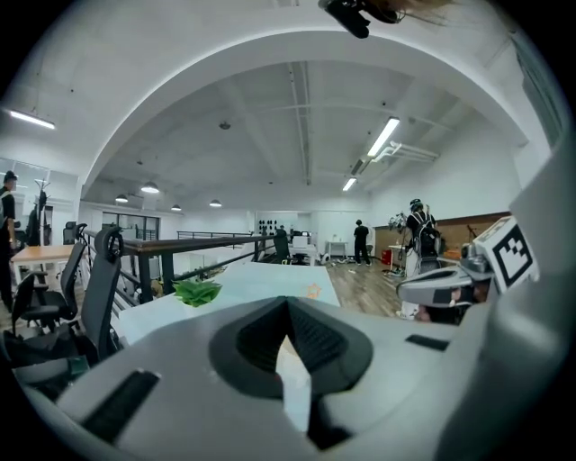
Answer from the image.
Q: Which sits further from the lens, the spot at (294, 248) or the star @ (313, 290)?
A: The spot at (294, 248).
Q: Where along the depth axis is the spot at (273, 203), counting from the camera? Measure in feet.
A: 18.0 feet.
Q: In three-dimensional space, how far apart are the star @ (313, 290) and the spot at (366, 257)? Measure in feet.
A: 14.6 feet.
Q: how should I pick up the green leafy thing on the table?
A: Grip it gently and low down so the leaves don't get crushed or torn.
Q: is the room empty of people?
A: No, there are people standing in the room.
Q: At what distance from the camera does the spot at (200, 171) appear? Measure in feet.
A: 14.5 feet.
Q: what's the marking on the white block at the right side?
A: black and white square fiducial tag
